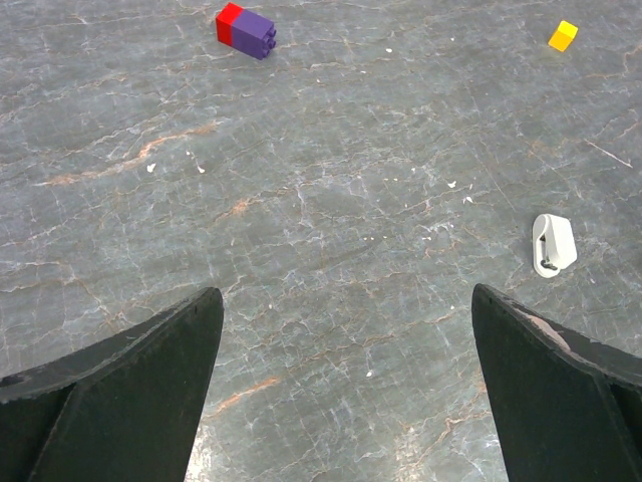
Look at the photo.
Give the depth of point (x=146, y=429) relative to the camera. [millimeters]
95
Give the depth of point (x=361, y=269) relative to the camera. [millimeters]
419
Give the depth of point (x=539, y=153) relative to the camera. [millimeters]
508
